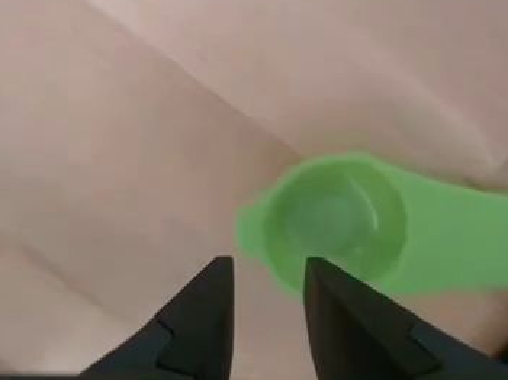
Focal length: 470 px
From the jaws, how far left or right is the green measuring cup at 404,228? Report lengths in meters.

right by 0.050

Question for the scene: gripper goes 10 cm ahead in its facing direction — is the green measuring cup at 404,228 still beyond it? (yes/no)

No

